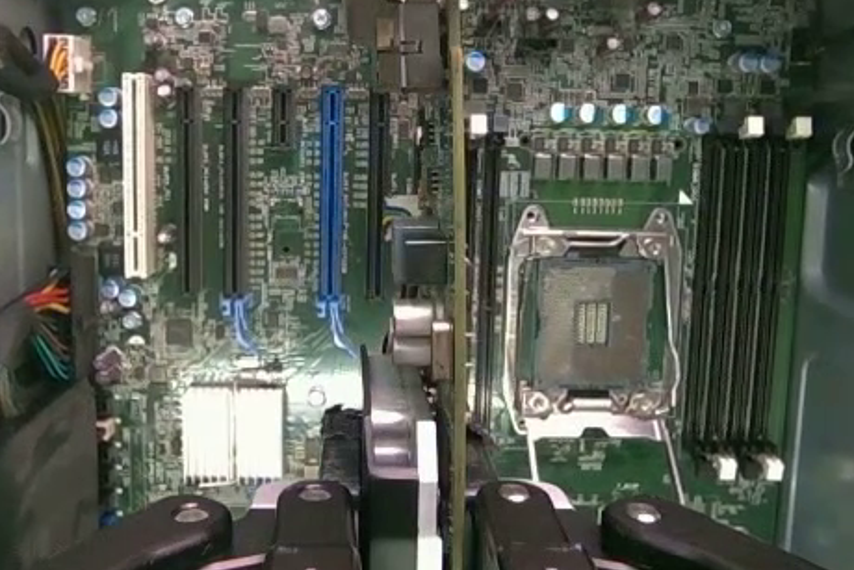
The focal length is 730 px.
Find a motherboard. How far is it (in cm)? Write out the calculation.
Pixel: (249, 162)
Endpoints: (69, 213), (798, 238)
Apparent span = sqrt((798 - 69)^2 + (238 - 213)^2) = 729 px
Physical span: about 31.6 cm
Distance from the camera = focal length * physical span / apparent span = 730 * 31.6 / 729 = 31.6 cm
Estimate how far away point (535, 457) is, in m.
0.322
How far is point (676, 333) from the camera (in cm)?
32.1
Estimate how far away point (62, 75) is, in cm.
28.5
